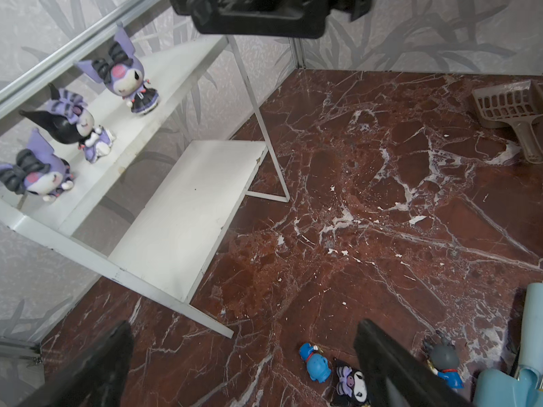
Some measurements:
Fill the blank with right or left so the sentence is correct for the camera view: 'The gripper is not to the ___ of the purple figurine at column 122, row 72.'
left

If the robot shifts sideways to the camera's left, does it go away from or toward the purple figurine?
toward

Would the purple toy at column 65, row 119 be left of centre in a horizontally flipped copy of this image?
no

